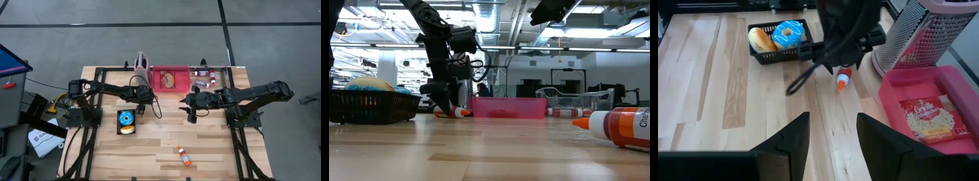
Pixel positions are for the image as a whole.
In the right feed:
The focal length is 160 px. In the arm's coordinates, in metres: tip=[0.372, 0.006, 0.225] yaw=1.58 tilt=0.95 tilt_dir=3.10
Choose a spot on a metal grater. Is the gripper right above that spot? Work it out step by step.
Metal grater: pixel (923, 34)
Going straight down, the gripper lands at: (814, 171)
Gap right in the picture ≈ 0.198 m
Gap up in the picture ≈ 0.219 m
Picture right, in the arm's axes = (cos(yaw), sin(yaw)) = (cos(1.58), sin(1.58)) = (-0.009, 1.000)
Picture up, in the arm's axes = (-sin(yaw), cos(yaw)) = (-1.000, -0.009)
Move = gap right × picture right + gap up × picture up = 0.198 × (-0.009, 1.000) + 0.219 × (-1.000, -0.009) = (-0.221, 0.196) m
Target = tip + move = (0.372, 0.006) + (-0.221, 0.196) = (0.151, 0.202) m
Distance to move = √((-0.221)² + 0.196²) = 0.295 m
Lined up (within 0.02 m)? 0.295 ≥ 0.02, so no
